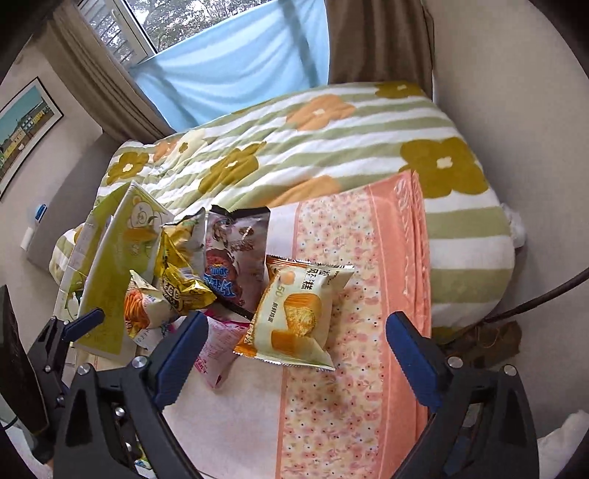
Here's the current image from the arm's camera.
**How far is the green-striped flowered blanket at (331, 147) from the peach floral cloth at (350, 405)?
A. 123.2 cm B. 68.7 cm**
B

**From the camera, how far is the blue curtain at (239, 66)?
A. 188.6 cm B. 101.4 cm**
B

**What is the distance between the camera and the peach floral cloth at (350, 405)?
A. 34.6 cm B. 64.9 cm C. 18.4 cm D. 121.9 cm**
C

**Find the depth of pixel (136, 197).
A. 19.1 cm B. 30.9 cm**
B

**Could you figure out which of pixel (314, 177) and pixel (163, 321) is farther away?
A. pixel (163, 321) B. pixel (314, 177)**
B

